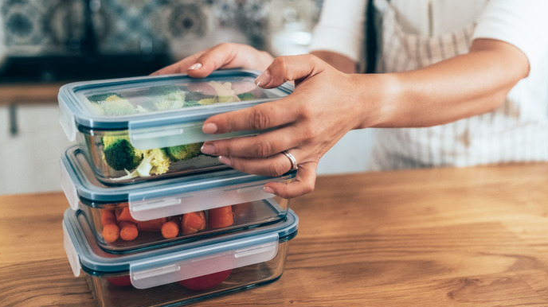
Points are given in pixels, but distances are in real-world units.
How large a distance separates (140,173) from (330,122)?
9.7 inches

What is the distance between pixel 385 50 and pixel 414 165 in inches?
12.4

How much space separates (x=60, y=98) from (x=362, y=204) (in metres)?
0.57

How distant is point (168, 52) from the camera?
97.9 inches

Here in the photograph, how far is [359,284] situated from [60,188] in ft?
5.72

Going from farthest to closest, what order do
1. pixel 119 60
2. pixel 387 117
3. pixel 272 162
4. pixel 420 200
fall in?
pixel 119 60
pixel 420 200
pixel 387 117
pixel 272 162

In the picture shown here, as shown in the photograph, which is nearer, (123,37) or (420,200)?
(420,200)

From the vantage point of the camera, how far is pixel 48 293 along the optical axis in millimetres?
675

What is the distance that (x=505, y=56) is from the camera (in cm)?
90

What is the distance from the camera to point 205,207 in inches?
23.9

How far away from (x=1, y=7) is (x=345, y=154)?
1.75 metres

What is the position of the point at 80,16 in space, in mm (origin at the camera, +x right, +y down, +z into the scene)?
(-925, -659, 2375)

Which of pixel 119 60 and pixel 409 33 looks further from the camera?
pixel 119 60

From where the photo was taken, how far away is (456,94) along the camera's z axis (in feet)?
2.79

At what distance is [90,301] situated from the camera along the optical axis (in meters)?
0.66

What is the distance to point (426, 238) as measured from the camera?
2.73 ft

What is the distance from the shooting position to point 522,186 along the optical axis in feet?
3.41

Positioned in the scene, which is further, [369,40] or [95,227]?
[369,40]

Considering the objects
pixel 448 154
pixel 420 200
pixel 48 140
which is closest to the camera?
pixel 420 200

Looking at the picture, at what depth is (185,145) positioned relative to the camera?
0.59 meters

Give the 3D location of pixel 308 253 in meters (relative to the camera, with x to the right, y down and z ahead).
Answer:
(0.06, 0.16, 0.78)

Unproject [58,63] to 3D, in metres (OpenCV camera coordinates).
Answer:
(-1.01, -0.43, 2.33)

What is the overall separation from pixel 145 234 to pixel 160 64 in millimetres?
1848
